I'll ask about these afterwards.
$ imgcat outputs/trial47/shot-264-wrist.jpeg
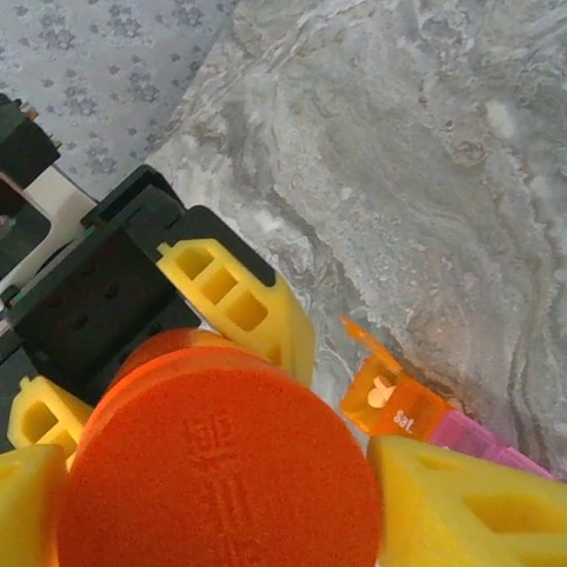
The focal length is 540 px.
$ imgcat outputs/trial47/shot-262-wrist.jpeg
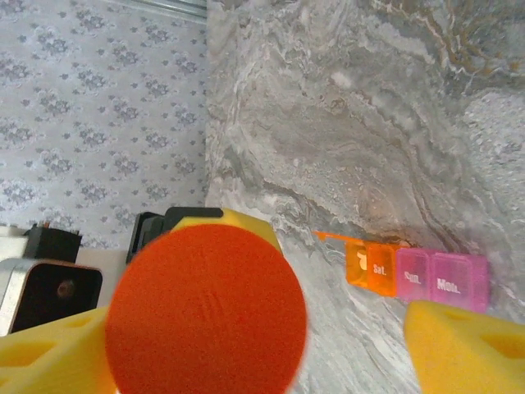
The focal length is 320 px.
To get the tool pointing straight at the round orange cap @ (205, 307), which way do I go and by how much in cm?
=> left: 1.5, up: 1.6
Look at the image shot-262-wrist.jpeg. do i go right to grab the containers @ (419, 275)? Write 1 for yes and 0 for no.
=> 1
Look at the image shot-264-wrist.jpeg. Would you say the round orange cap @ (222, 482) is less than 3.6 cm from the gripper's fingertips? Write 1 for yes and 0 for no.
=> 1
